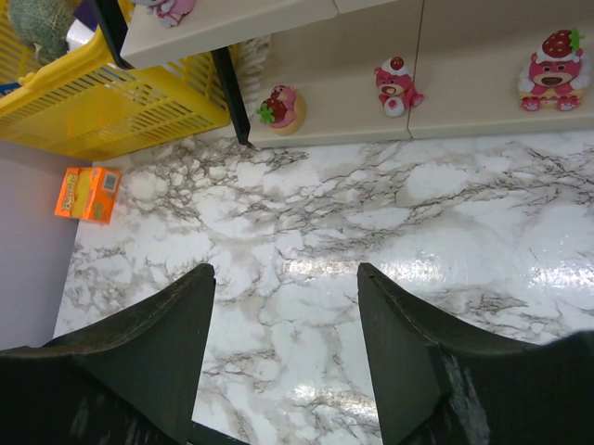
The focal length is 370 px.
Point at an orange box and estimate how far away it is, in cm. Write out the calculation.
Pixel: (89, 189)
Edge pixels: (81, 218), (95, 167)
Span in the image = √((95 - 81)² + (218 - 167)²) = 53 px
Real span ≈ 10.0 cm
Distance = focal length · real span / span in the image = 370 · 10.0 / 53 = 69.8 cm
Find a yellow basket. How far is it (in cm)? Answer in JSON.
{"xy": [85, 108], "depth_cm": 52.3}
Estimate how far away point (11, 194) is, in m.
0.69
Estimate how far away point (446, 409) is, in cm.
6.3
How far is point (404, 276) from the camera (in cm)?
40.1
